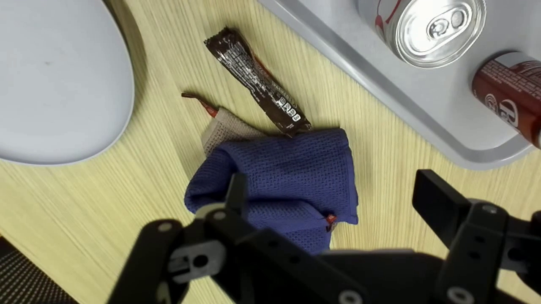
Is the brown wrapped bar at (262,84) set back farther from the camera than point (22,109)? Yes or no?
no
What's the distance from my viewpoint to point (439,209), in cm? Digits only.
13.7
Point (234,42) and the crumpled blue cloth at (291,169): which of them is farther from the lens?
crumpled blue cloth at (291,169)
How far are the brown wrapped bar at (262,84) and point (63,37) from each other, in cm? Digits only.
19.6
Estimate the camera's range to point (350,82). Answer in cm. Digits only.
32.4
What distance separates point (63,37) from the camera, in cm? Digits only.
29.8
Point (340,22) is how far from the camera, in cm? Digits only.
28.8
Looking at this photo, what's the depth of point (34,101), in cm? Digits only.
33.9
